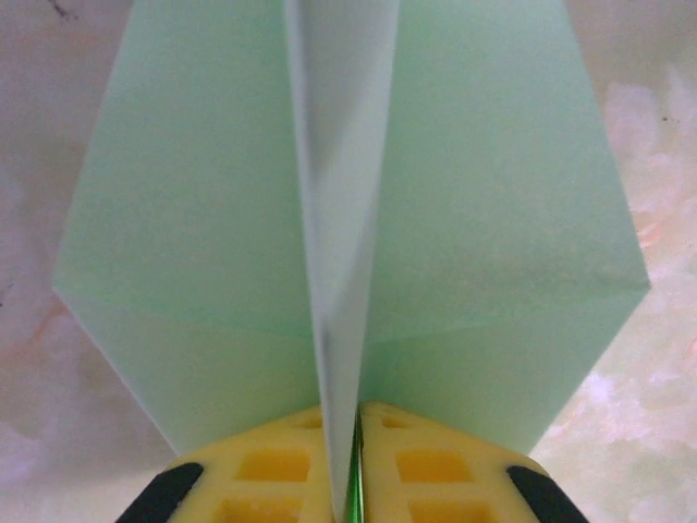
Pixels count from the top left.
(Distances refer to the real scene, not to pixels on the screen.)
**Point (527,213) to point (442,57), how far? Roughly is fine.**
around 4 centimetres

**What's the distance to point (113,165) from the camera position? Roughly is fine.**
around 8 centimetres

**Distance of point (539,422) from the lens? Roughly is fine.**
around 11 centimetres

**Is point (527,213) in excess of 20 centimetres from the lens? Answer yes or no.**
no

